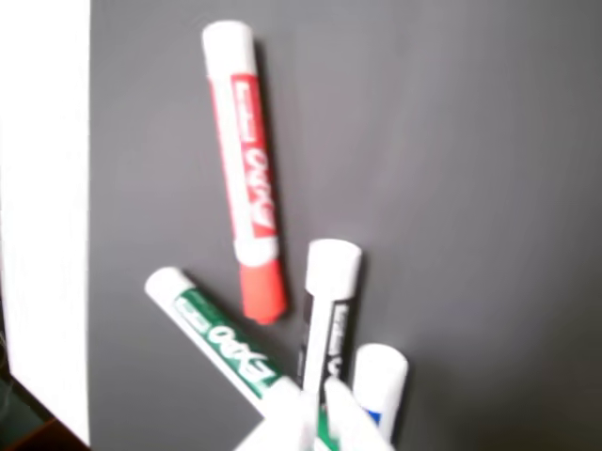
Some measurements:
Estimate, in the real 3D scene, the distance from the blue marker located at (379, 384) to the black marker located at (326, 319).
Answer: 3.3 centimeters
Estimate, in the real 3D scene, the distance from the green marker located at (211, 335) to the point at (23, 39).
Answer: 24.7 centimeters
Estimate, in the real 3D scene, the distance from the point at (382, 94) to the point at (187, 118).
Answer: 10.0 centimeters
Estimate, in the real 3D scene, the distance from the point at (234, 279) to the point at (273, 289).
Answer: 3.4 centimeters
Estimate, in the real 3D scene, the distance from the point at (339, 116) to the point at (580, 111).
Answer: 7.9 centimeters
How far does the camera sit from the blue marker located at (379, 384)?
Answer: 13.2 centimeters
